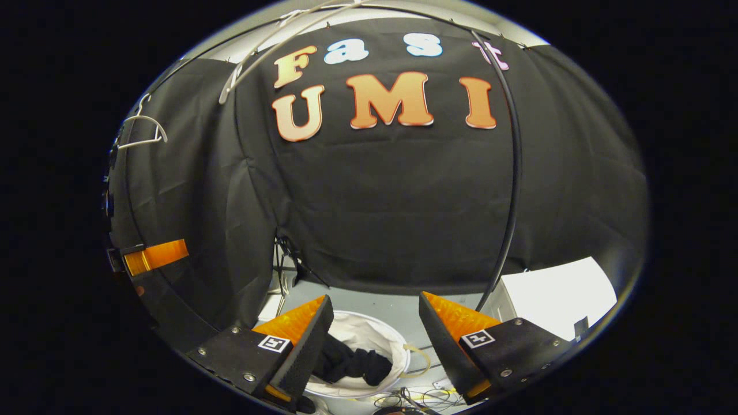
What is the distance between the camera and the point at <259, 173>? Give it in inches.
It's 38.4 in away.
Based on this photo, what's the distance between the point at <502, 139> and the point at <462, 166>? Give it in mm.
They're about 297 mm apart.
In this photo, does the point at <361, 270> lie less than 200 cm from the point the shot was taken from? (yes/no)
Yes
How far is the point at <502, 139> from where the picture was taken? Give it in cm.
68.0 cm.
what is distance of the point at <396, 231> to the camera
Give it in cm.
101.1 cm.
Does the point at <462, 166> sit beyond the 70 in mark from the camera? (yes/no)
No
